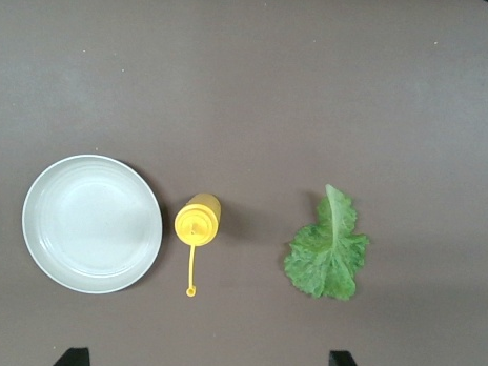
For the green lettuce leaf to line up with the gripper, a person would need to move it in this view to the left.
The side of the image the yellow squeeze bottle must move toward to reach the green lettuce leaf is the right.
